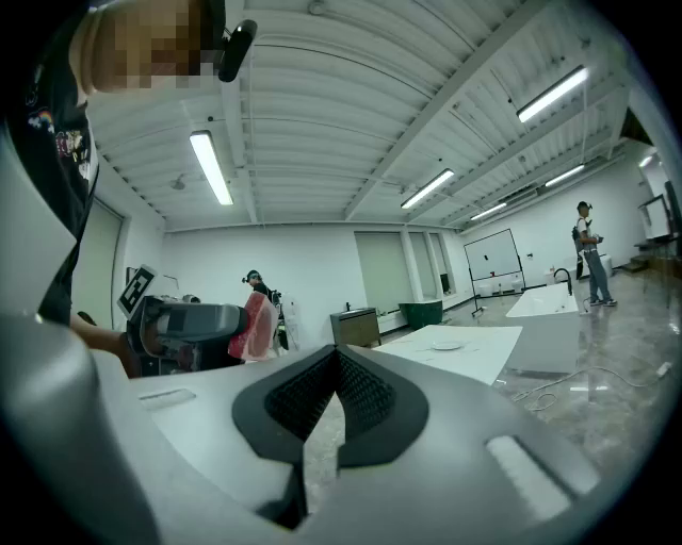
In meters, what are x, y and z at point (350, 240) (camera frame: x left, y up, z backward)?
(-0.267, 0.629, -3.759)

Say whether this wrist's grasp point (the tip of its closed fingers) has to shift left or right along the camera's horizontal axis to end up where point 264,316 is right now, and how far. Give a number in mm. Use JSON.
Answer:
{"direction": "left", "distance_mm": 65}

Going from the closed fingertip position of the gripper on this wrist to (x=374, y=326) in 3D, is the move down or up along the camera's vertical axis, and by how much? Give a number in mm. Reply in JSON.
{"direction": "down", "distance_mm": 1095}

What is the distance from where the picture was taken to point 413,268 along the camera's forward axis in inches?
166.09

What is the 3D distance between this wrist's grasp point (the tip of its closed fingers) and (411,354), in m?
0.86

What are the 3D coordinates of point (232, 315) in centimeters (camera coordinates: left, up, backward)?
(8.7, -4.0, -11.5)

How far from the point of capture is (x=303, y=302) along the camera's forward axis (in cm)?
311.3

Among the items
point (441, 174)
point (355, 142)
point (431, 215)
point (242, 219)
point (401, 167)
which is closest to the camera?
point (355, 142)

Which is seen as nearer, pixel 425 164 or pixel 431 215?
pixel 425 164

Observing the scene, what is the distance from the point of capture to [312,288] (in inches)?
127.29

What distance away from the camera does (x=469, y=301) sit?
15.379ft

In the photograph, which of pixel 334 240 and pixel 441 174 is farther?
pixel 334 240

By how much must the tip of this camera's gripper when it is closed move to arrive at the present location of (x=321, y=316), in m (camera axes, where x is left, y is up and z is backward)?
(0.348, -0.969, -3.059)

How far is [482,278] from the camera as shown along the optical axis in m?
3.08

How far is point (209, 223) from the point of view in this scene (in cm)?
260.6

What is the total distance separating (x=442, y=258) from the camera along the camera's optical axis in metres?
5.03

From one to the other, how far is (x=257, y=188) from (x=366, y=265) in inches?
111.13

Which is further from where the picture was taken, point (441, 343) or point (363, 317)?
point (363, 317)

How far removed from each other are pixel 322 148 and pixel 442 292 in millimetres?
4945

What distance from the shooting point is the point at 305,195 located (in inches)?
108.36

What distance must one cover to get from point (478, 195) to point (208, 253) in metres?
6.58

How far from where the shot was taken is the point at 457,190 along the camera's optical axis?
9.106ft

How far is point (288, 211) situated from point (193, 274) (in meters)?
2.31

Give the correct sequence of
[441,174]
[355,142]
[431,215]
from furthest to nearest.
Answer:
[431,215], [441,174], [355,142]

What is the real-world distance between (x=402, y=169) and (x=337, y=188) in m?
1.18

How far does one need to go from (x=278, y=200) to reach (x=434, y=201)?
11.483 feet

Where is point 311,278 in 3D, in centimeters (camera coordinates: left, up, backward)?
(55.9, -24.5, -327.1)
